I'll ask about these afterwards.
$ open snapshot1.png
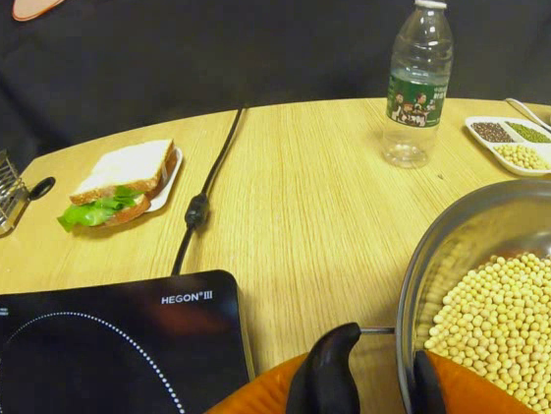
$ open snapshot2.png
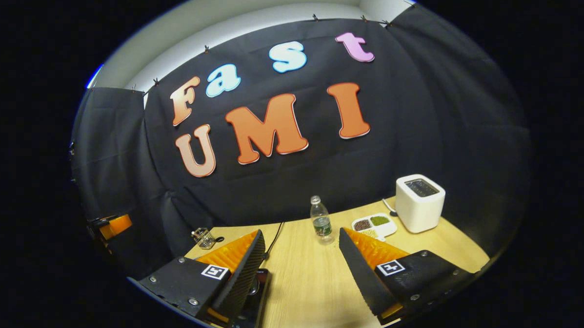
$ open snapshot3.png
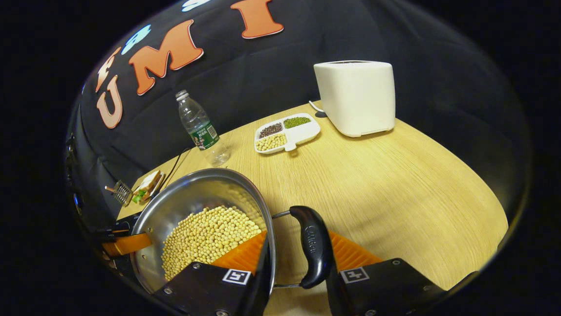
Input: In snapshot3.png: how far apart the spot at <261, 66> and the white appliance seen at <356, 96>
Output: Around 427 mm.
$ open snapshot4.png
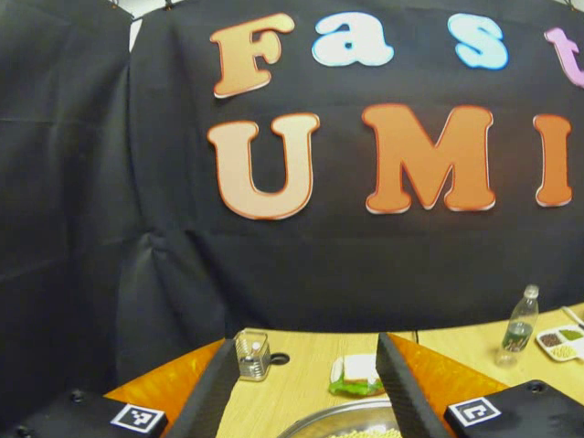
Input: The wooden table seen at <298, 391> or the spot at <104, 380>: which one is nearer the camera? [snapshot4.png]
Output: The wooden table seen at <298, 391>.
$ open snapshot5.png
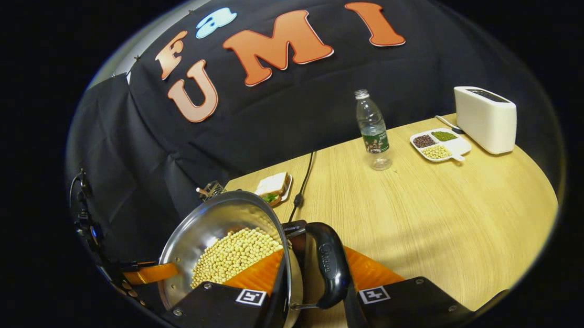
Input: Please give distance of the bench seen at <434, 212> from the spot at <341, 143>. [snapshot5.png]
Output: Around 433 mm.
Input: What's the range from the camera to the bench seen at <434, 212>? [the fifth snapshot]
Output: Around 205 mm.
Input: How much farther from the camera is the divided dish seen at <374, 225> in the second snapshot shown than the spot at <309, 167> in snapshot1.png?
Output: 101 mm.
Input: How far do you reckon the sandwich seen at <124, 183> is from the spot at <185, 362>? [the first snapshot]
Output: Around 240 mm.
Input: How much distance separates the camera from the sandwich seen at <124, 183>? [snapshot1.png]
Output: Around 323 mm.
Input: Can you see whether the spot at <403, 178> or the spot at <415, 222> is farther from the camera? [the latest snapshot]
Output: The spot at <403, 178>.
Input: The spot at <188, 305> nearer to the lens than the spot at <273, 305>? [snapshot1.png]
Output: Yes.
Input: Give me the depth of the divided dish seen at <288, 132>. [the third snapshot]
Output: Around 342 mm.
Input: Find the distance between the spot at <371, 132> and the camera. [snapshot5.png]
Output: Around 338 mm.
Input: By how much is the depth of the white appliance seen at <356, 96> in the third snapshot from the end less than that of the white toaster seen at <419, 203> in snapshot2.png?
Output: 107 mm.
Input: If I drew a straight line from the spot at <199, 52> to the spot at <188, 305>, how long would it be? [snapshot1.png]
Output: Around 497 mm.
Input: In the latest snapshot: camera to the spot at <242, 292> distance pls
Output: Around 59 mm.
